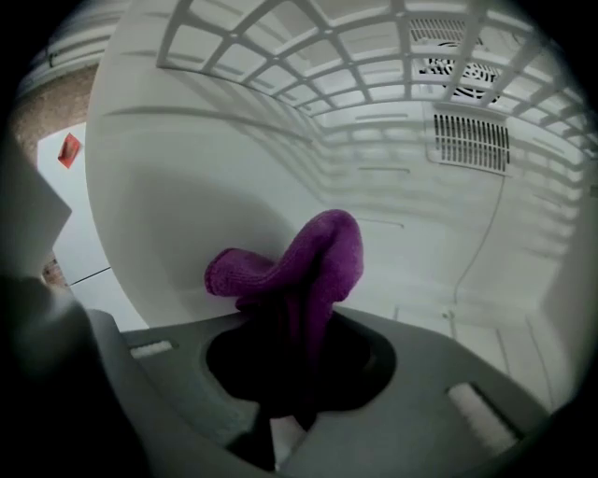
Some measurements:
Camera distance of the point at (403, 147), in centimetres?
Roughly 11.6 centimetres from the viewpoint.
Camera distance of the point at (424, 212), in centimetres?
Roughly 12.2 centimetres from the viewpoint.
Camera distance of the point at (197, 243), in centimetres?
Roughly 7.1 centimetres from the viewpoint.
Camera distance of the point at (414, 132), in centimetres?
Roughly 10.3 centimetres from the viewpoint.
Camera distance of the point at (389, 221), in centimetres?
Roughly 14.8 centimetres from the viewpoint.
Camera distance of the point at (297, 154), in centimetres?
Roughly 13.5 centimetres from the viewpoint.
